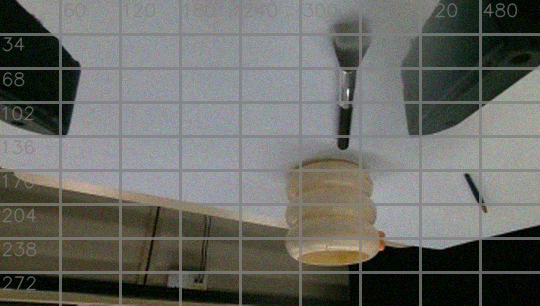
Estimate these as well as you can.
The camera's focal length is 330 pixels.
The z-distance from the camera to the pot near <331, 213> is 33.9 cm.
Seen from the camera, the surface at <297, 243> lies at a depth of 34.4 cm.
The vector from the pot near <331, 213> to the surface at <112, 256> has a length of 138.3 cm.
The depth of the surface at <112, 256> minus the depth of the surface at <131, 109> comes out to 114.2 cm.
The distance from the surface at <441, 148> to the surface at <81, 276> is 147.9 cm.
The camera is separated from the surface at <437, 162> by 37.5 cm.
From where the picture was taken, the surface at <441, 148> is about 34.8 cm away.
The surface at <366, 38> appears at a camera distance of 21.2 cm.
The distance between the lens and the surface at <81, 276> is 136.0 cm.
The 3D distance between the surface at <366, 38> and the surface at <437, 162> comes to 22.4 cm.
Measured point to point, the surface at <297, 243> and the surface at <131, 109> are 20.8 cm apart.
